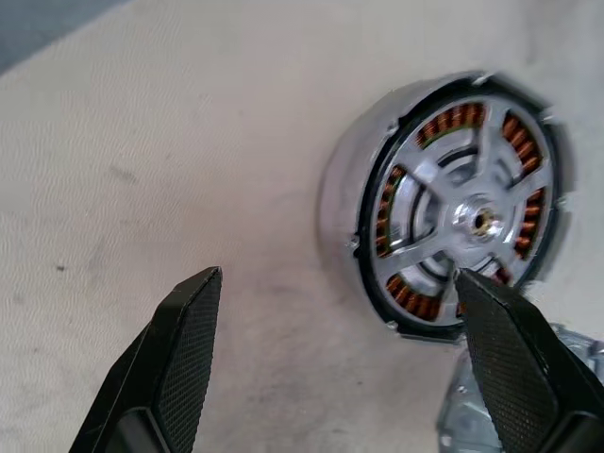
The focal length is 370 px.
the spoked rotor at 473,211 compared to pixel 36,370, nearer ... Pixel 36,370
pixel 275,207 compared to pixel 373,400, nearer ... Pixel 275,207
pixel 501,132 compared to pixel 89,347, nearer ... Pixel 89,347
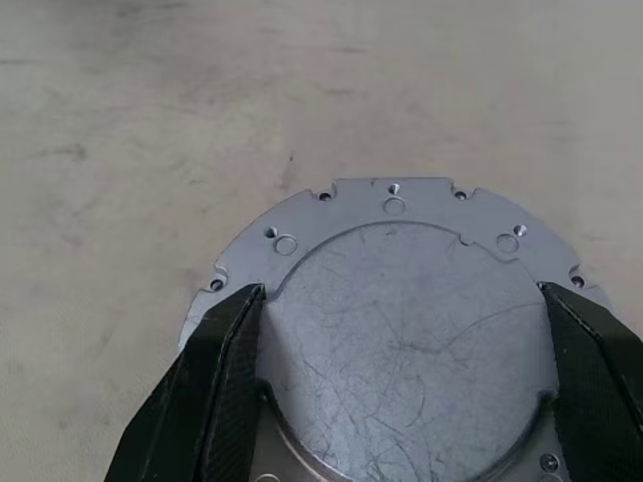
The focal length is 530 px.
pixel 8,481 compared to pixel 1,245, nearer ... Pixel 8,481
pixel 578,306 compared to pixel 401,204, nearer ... Pixel 578,306
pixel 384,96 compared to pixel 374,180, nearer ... Pixel 374,180
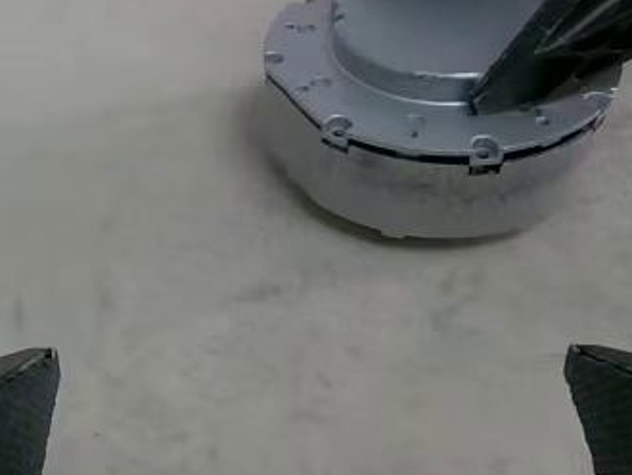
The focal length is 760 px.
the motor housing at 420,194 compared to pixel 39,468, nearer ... Pixel 39,468
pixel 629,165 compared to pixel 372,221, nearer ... Pixel 372,221
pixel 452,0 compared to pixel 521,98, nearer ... Pixel 521,98
